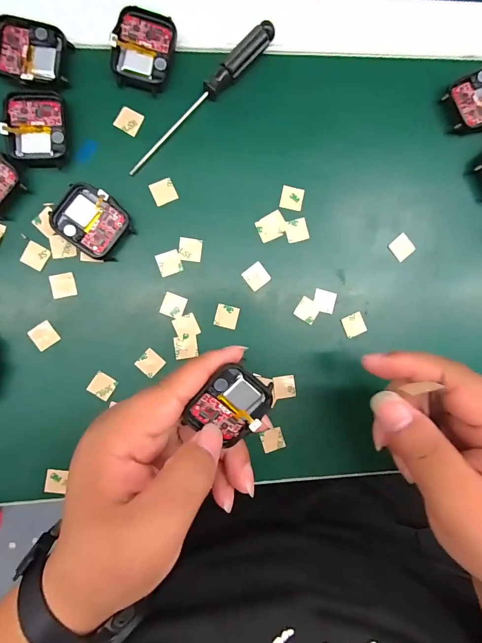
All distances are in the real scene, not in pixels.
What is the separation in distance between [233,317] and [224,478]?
0.101 m

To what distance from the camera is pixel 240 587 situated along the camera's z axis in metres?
0.243

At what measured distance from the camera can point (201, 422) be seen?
187 mm

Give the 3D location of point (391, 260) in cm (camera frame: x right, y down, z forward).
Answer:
(10.8, -4.4, 24.4)

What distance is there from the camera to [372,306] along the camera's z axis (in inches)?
9.63

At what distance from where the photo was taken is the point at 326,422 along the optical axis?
250mm

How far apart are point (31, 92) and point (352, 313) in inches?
9.97

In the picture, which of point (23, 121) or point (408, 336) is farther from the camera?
point (408, 336)

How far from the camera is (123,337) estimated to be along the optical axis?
0.755 ft

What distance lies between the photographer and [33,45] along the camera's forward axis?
0.213 metres

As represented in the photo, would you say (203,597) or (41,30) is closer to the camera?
(41,30)

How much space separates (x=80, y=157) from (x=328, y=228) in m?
0.173

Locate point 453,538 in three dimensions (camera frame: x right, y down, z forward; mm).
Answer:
(103, 105, 165)

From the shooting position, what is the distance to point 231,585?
0.244 metres

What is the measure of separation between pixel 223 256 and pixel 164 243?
4.1 cm

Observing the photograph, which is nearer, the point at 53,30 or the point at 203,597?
the point at 53,30

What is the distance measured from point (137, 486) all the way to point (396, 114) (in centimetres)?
28.7

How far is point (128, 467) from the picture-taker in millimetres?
160

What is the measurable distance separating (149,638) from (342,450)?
0.172 metres

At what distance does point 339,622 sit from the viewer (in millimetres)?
204

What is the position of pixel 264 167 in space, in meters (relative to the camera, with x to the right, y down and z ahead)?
(0.017, -0.107, 0.237)
